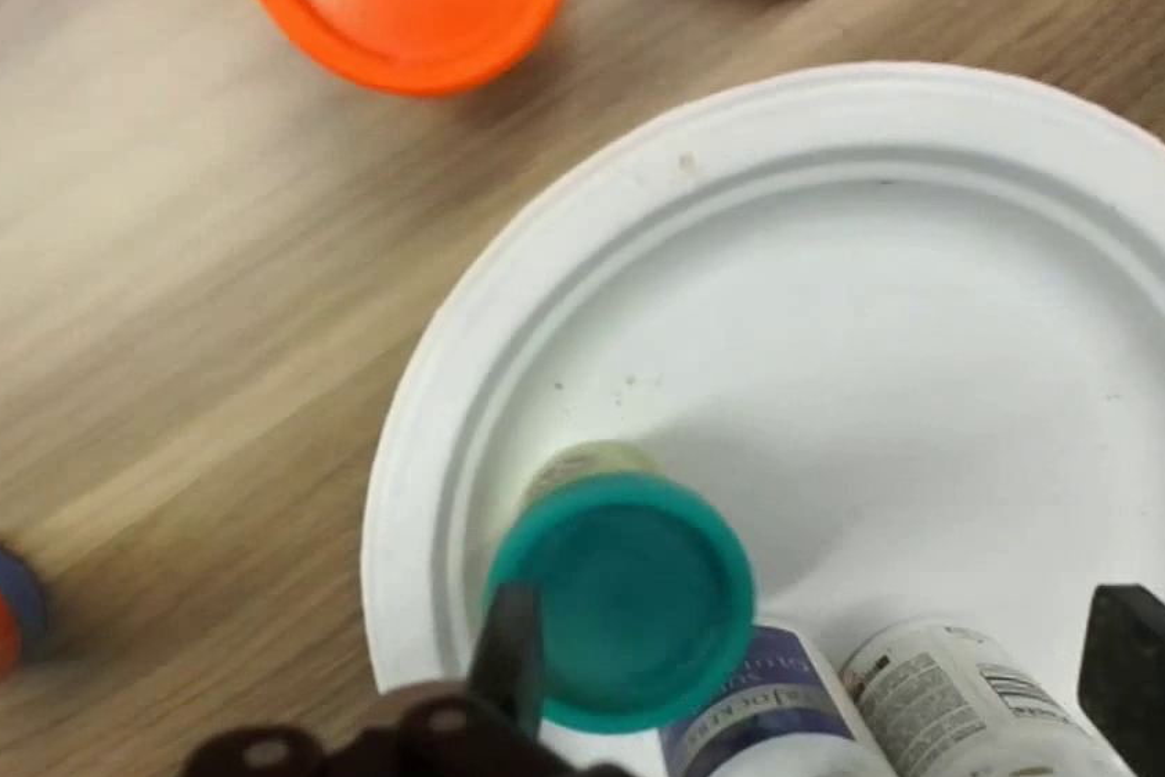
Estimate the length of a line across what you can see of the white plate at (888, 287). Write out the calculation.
True size ≈ 14.0 cm
Opposite edges: (841, 659), (854, 66)
Size in the image = √((854 - 841)² + (659 - 66)²) = 593 px
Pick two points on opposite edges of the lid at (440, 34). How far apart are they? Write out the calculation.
True size ≈ 3.9 cm
Opposite edges: (287, 34), (541, 34)
Size in the image = 541 - 287 = 254 px
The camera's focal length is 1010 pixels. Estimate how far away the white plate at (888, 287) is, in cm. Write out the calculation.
Depth = focal length · true size / size in the image = 1010 · 14.0 / 593 = 23.8 cm
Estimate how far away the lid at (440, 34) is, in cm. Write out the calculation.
Depth = focal length · true size / size in the image = 1010 · 3.9 / 254 = 15.5 cm
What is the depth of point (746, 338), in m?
0.229
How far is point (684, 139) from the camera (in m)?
0.196
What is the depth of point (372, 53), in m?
0.157
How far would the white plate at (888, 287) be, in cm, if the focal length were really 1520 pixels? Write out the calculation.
Depth = focal length · true size / size in the image = 1520 · 14.0 / 593 = 35.9 cm
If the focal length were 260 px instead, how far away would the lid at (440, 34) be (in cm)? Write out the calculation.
Depth = focal length · true size / size in the image = 260 · 3.9 / 254 = 4.0 cm
